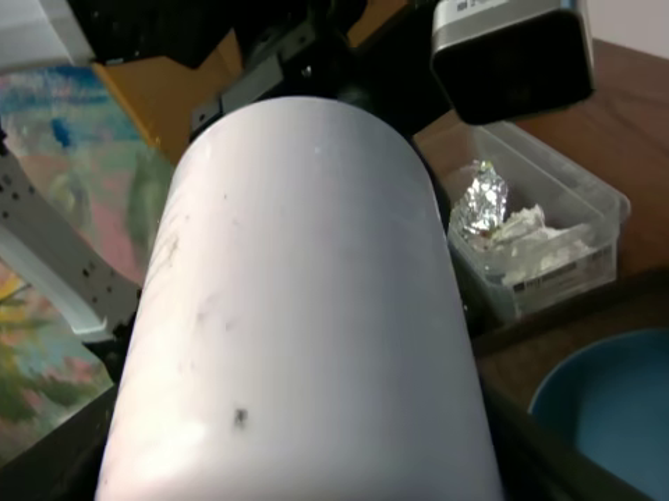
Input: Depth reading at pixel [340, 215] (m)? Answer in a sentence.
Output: It's 0.080 m away.
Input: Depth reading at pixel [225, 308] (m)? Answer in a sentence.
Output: It's 0.068 m away.
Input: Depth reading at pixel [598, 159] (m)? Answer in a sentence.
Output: It's 0.591 m away.
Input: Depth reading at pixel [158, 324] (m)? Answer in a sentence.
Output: It's 0.073 m away.
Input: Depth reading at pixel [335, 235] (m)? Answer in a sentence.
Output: It's 0.077 m away.
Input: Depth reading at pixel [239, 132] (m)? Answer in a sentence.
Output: It's 0.097 m away.
